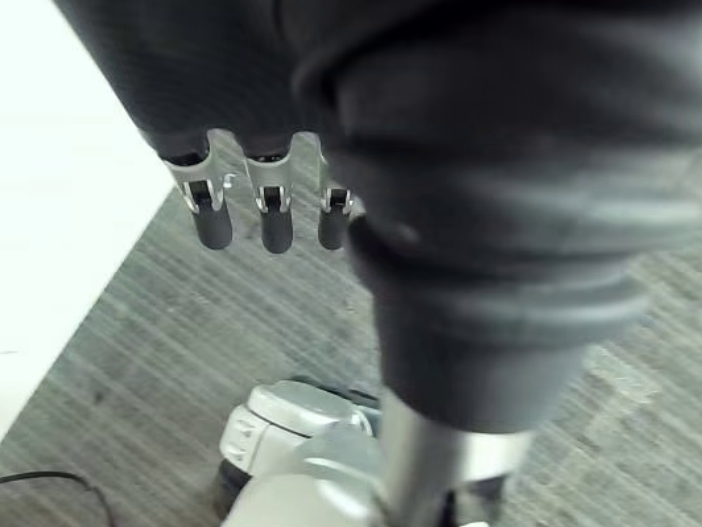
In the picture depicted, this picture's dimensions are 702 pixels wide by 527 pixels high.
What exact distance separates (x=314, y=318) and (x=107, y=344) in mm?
348

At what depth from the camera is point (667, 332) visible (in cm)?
64.9

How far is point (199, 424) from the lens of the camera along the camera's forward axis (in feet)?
2.082

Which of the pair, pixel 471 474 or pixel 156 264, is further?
pixel 156 264

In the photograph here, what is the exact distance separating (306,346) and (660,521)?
2.011 ft

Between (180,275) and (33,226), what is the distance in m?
0.293

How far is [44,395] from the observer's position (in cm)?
63.1

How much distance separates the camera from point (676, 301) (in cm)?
65.4

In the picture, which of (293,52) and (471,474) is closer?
(293,52)

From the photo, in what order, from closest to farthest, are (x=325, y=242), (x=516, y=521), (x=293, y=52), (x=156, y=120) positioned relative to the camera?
(x=293, y=52) < (x=156, y=120) < (x=325, y=242) < (x=516, y=521)

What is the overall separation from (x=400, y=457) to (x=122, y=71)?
0.342 ft

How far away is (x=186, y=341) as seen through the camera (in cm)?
65.4

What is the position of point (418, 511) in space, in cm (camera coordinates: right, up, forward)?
(1.9, -7.0, 11.1)

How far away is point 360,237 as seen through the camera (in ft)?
0.249

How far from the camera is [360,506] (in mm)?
172

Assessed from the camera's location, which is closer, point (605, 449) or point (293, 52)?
point (293, 52)

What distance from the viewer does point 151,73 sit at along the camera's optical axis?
0.072 metres

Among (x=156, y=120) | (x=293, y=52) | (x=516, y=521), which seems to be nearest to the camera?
(x=293, y=52)

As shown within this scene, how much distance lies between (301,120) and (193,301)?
0.644 meters

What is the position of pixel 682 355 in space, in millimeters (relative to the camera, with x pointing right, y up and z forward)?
(524, -147, 644)

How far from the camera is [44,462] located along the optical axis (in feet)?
2.039

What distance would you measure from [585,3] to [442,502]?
110mm

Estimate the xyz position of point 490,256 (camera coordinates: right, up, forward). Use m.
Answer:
(0.022, 0.001, 0.065)
